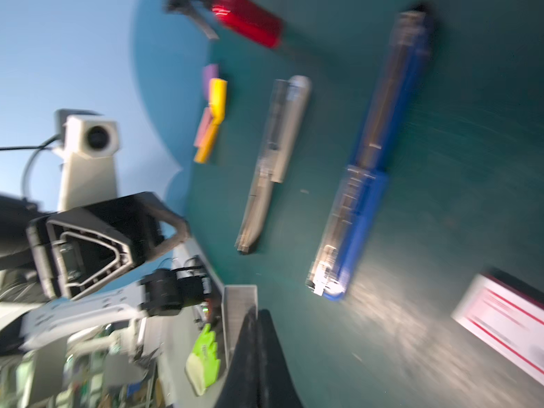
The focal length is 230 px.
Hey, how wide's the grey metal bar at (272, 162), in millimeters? 48 mm
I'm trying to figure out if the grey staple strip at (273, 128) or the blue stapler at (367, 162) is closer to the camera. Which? the blue stapler
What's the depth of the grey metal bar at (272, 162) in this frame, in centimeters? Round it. 37 cm
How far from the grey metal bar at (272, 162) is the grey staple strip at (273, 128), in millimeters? 48 mm
